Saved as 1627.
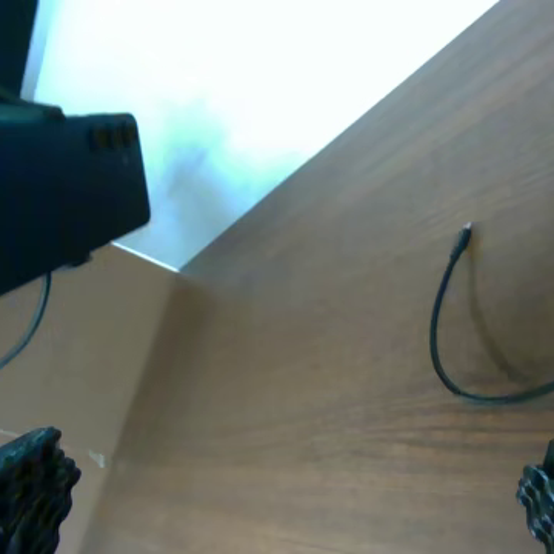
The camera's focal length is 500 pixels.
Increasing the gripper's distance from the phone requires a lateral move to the right.
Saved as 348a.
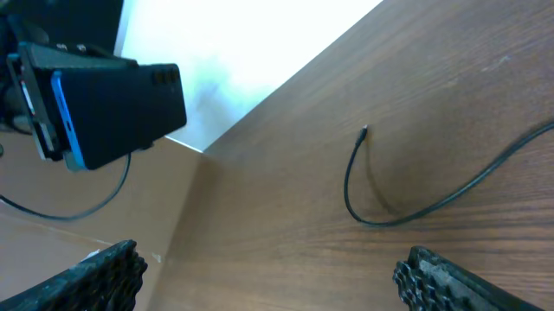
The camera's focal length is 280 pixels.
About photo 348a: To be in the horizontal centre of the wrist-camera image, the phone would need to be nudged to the right.
